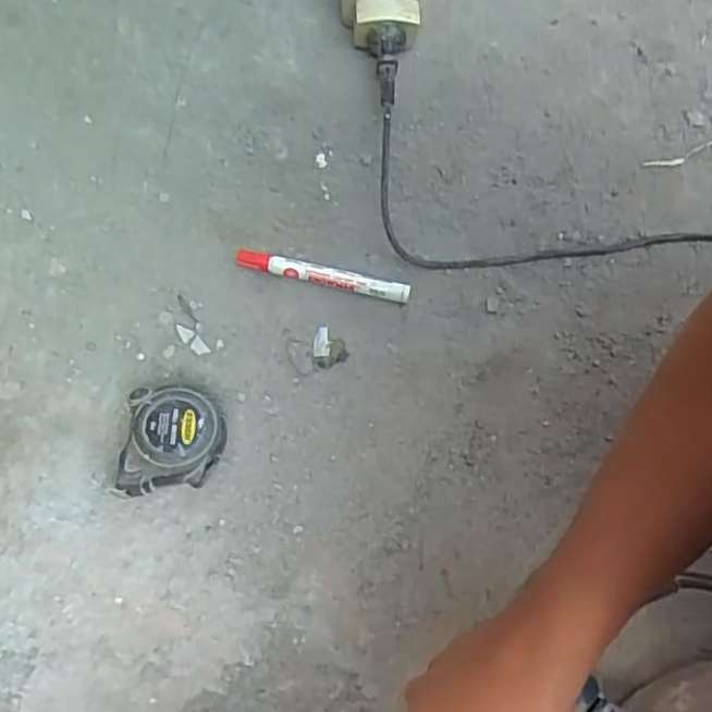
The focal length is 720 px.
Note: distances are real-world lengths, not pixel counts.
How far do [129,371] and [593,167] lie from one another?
0.46 meters

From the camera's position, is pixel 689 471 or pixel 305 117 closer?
pixel 689 471

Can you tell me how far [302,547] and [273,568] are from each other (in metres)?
0.03

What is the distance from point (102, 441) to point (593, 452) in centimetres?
38.6

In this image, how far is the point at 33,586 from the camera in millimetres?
505

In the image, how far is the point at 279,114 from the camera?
66.6cm

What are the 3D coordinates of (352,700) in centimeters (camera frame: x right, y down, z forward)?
(-0.3, 24.2, 50.8)

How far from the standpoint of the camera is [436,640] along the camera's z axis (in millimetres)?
517

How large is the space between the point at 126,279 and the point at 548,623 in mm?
436

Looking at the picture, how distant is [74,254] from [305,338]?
0.690ft

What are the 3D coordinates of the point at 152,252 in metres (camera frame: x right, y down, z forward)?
(-0.174, -0.089, 0.620)

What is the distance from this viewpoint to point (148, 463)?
509 mm

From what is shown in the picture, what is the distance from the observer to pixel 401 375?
0.60 metres

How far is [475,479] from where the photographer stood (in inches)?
22.31

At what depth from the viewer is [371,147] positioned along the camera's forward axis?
0.67m

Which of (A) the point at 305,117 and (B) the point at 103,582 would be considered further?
(A) the point at 305,117

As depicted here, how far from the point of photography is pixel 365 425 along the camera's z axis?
57.9cm

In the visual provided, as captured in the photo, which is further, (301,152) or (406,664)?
(301,152)

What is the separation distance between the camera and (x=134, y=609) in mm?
507

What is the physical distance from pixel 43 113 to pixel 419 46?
356mm

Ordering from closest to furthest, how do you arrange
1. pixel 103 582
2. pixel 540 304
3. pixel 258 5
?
1. pixel 103 582
2. pixel 540 304
3. pixel 258 5

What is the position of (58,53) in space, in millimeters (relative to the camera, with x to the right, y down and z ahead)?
(-278, -282, 674)

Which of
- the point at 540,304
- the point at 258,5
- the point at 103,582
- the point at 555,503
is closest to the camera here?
the point at 103,582
